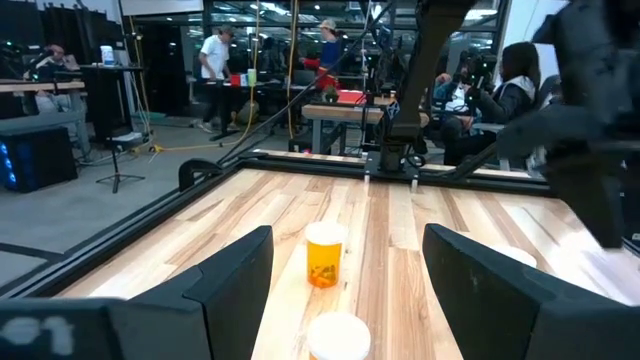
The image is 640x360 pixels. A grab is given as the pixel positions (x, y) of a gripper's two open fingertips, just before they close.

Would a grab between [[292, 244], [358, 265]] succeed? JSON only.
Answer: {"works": true}

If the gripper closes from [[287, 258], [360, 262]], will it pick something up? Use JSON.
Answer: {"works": true}

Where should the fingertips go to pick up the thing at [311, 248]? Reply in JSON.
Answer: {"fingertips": [[297, 251], [352, 255]]}

